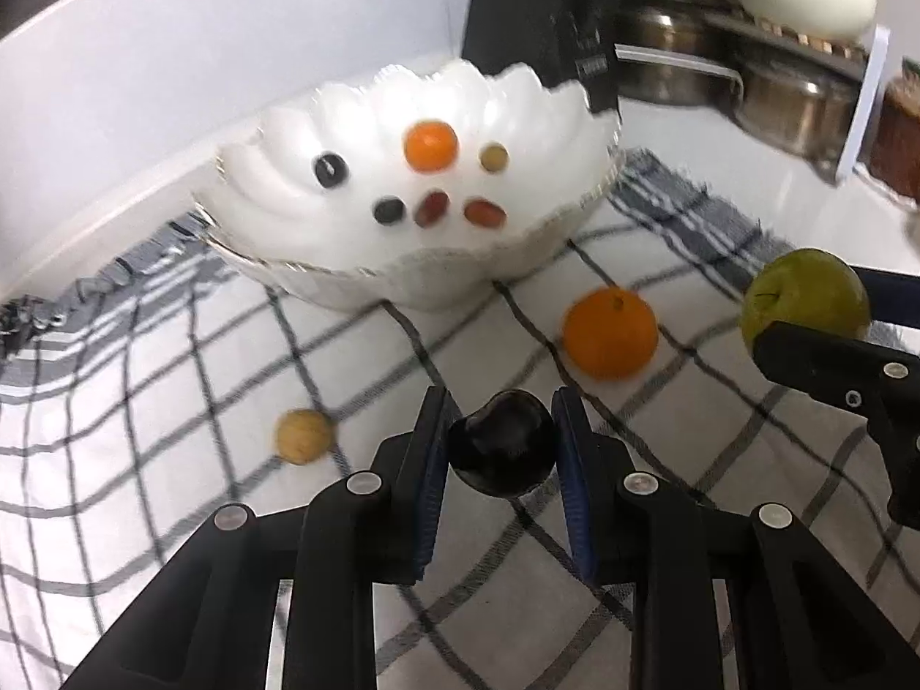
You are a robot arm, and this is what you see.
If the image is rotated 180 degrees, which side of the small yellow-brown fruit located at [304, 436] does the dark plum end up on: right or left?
left
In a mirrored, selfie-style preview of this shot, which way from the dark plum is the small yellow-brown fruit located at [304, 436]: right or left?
right
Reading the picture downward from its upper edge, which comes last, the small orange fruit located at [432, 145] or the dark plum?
the dark plum
